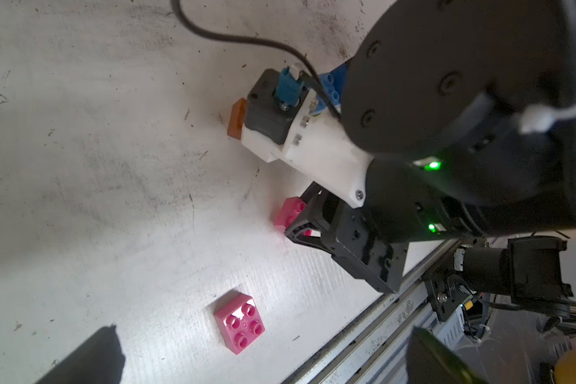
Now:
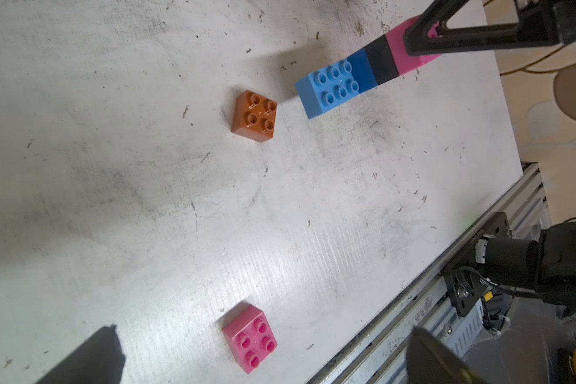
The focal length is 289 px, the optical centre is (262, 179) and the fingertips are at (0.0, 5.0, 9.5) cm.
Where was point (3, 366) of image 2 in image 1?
[13, 329]
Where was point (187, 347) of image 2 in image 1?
[180, 327]
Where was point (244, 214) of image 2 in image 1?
[236, 209]
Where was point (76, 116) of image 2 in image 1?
[91, 112]
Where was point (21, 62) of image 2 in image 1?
[48, 64]
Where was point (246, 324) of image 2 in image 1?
[237, 308]
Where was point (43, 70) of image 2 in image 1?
[66, 71]
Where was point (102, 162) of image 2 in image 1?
[112, 153]
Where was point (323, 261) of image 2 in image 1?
[308, 258]
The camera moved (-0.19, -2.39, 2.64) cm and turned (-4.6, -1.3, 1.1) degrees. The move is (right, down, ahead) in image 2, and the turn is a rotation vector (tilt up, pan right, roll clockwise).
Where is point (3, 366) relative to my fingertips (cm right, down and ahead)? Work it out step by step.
Match in image 1: (13, 329)
Lens distortion: small
With the camera's turn undone = (13, 329) rotated by (4.6, 1.3, -1.1) degrees = (36, 303)
Shift in y = 303 - 366 = -63 px
Pixels from centre = 303 - 179 = 124 px
Depth = (focal length * move down - pixels from centre * move ahead) / shift = (289 * (-2.39) - 124 * 2.64) / (-63) = (-690.71 - 327.36) / (-63) = -1018.07 / (-63) = 16.2 cm
Right of the camera ≈ -14.6 cm
Down from the camera ≈ 9.9 cm
From the fingertips = (right, down, depth) - fingertips = (-14.6, 9.9, 16.2) - (0.0, 5.0, 9.5) = (-14.6, 4.9, 6.7) cm
Between the fingers? no
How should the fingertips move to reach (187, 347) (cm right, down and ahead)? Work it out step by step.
Match in image 1: (180, 327)
Lens distortion: small
With the camera's turn undone = (180, 327) rotated by (4.6, 1.3, -1.1) degrees = (192, 299)
Shift in y = 299 - 347 = -48 px
Pixels from centre = 299 - 179 = 120 px
Depth = (focal length * move down - pixels from centre * move ahead) / shift = (289 * (-2.39) - 120 * 2.64) / (-48) = (-690.71 - 316.8) / (-48) = -1007.51 / (-48) = 21.0 cm
Right of the camera ≈ -5.5 cm
Down from the camera ≈ 11.4 cm
From the fingertips = (right, down, depth) - fingertips = (-5.5, 11.4, 21.0) - (0.0, 5.0, 9.5) = (-5.5, 6.4, 11.5) cm
Between the fingers? no
